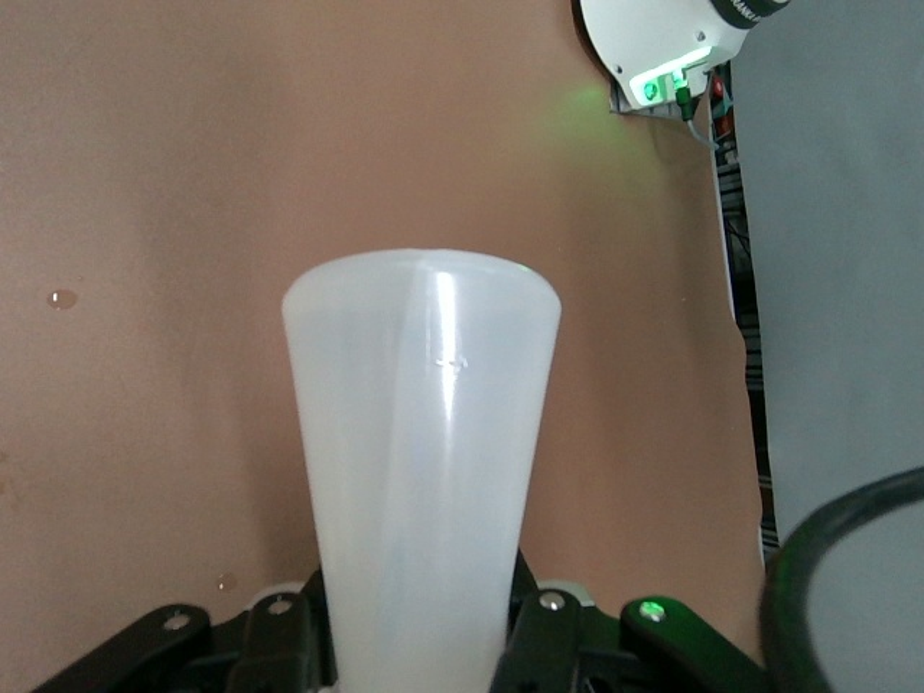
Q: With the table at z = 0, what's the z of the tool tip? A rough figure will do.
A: 203 millimetres
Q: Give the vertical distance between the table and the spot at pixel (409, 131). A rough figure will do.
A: 0 millimetres
